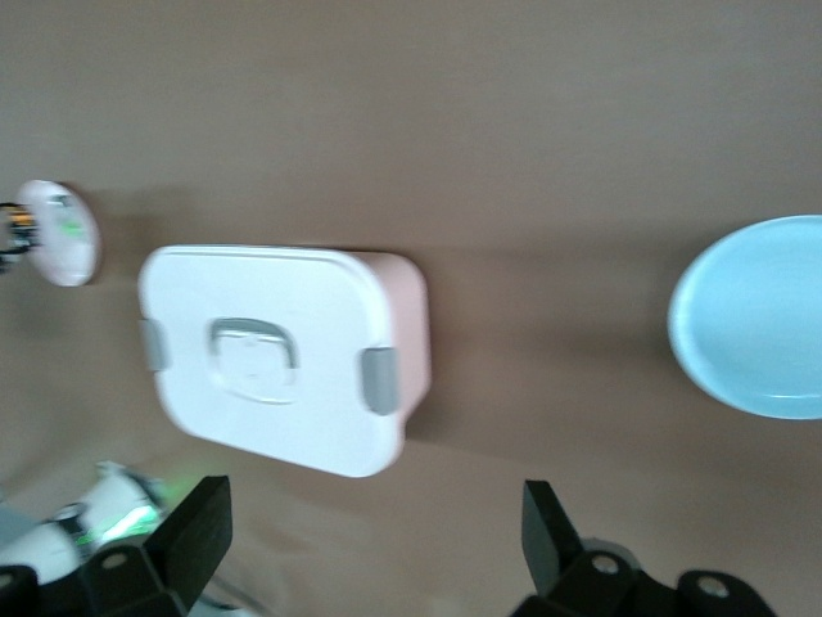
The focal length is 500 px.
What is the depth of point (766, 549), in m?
0.507
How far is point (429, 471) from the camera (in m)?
0.671
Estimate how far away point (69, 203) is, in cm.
83.2
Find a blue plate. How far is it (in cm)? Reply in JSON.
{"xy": [757, 321], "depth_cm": 44.9}
